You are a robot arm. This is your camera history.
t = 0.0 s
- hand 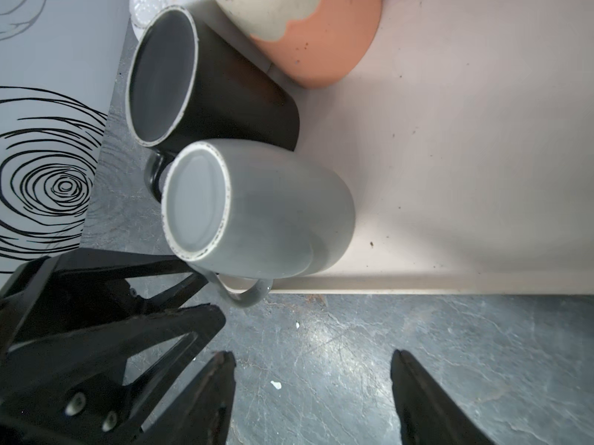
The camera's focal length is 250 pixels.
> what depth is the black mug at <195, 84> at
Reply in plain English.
The camera sees the black mug at <195, 84> at a depth of 5.3 inches.
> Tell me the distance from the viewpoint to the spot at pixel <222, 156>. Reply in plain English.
The range from the camera to the spot at pixel <222, 156> is 4.4 inches.
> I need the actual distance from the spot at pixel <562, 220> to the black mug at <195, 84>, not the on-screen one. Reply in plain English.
The distance separating the spot at pixel <562, 220> and the black mug at <195, 84> is roughly 7.8 inches.
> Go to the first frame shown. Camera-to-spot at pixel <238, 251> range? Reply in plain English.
The distance from the camera to the spot at pixel <238, 251> is 4.6 inches.
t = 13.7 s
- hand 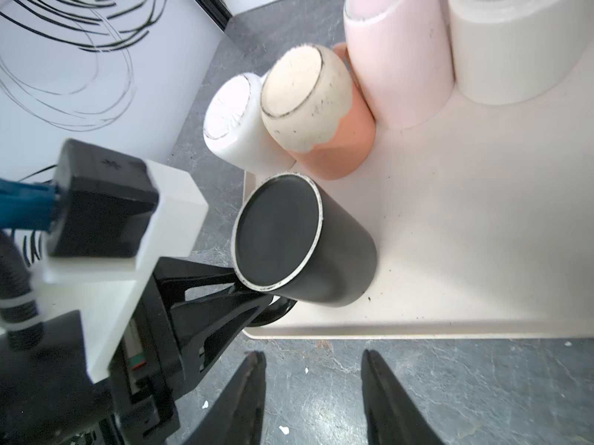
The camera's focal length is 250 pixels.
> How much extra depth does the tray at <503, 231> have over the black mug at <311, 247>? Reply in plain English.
The tray at <503, 231> is farther from the camera than the black mug at <311, 247> by 1.0 inches.
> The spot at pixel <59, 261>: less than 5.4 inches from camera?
Yes
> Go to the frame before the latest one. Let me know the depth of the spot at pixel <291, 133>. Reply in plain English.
In camera coordinates, the spot at pixel <291, 133> has a depth of 8.0 inches.
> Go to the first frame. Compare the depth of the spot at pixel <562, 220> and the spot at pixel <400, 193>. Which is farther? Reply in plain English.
Between the spot at pixel <562, 220> and the spot at pixel <400, 193>, the greater distance from the camera belongs to the spot at pixel <400, 193>.
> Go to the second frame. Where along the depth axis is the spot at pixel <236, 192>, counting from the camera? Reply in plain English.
Along the camera's viewing axis, the spot at pixel <236, 192> is 14.8 inches out.
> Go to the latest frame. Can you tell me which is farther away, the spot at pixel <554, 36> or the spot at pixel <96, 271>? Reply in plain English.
Of the spot at pixel <554, 36> and the spot at pixel <96, 271>, the more distant from the viewpoint is the spot at pixel <554, 36>.
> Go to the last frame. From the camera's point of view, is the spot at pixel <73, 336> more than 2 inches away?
Yes
